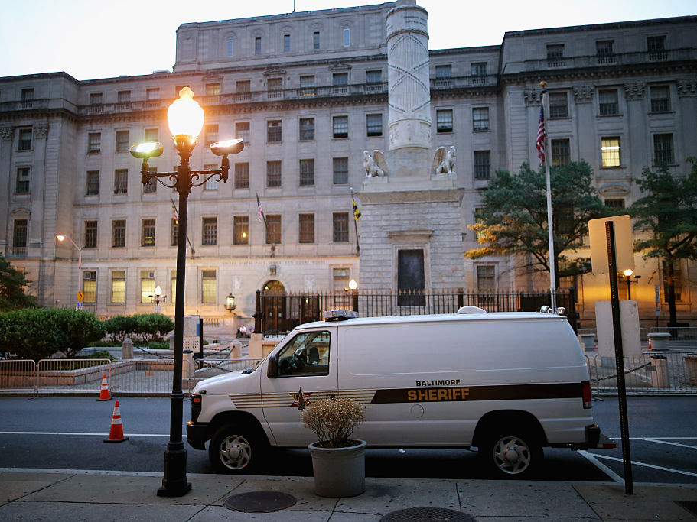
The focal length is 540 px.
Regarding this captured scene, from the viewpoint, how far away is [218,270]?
44.4m

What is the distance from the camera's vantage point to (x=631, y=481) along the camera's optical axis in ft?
20.5

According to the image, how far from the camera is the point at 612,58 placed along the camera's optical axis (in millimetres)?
41241

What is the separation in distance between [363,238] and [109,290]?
33.0 meters

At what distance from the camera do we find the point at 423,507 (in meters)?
6.01

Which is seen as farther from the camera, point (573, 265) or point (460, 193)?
point (573, 265)

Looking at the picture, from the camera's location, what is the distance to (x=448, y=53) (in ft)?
152

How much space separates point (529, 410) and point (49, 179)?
49039 mm

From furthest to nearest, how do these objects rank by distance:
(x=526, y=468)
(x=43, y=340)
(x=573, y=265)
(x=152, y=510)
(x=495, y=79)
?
(x=495, y=79) → (x=573, y=265) → (x=43, y=340) → (x=526, y=468) → (x=152, y=510)

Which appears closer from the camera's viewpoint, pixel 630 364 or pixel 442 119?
pixel 630 364

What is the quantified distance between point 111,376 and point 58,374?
2.03 meters

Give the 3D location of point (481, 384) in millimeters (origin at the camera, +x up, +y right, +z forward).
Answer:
(-1685, 1810, 7373)

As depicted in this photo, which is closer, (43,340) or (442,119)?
(43,340)

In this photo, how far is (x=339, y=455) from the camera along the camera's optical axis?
20.8ft

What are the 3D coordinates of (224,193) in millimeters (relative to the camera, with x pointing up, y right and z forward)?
(5718, -10521, 45737)

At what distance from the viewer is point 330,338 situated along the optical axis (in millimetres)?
7802

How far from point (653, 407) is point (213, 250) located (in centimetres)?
3729

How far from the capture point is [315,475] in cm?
650

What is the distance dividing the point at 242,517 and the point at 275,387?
6.91 feet

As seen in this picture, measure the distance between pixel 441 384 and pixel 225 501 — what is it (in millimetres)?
3151

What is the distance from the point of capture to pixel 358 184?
4370 centimetres

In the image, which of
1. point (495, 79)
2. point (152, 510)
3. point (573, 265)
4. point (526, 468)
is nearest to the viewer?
point (152, 510)

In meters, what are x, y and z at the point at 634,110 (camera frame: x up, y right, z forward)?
(11.31, 21.46, 40.82)
